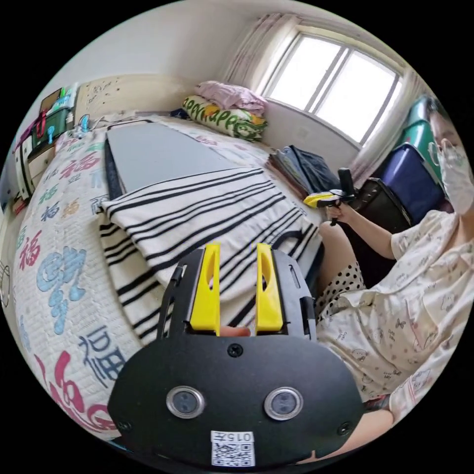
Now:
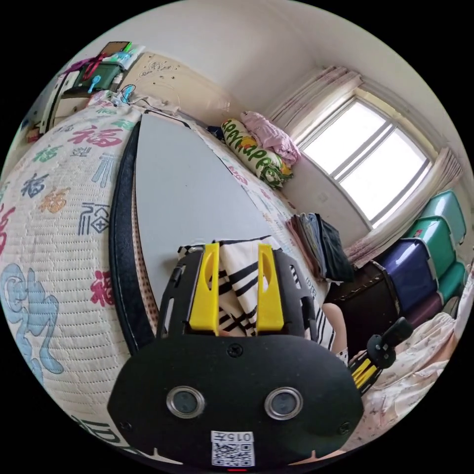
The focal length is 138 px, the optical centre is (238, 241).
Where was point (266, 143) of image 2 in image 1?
[227, 104]
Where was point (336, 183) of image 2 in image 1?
[312, 116]
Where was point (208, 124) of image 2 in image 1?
[169, 110]
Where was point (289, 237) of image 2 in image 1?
[268, 174]
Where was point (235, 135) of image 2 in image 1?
[197, 108]
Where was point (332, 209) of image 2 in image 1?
[316, 140]
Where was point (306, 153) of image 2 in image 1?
[273, 97]
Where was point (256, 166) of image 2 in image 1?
[225, 127]
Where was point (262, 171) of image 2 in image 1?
[233, 129]
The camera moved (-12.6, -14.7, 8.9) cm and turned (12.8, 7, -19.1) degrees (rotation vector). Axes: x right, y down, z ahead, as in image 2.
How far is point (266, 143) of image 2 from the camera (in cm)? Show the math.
Match in image 1: (227, 104)
Lens distortion: too large to triangulate
Depth by eye ~ 136.6 cm
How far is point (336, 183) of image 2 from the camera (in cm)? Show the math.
Match in image 1: (312, 116)
Lens distortion: too large to triangulate
Depth by eye ~ 148.6 cm
